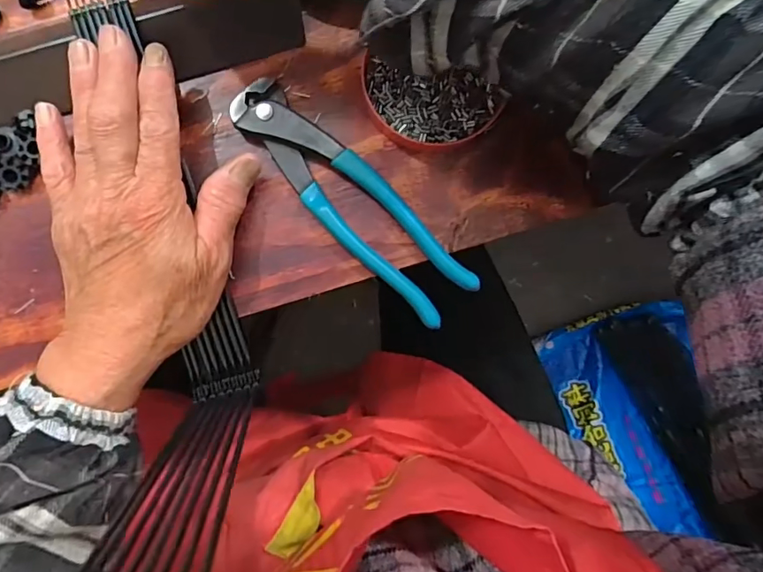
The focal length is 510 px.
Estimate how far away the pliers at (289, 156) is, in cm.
28.1
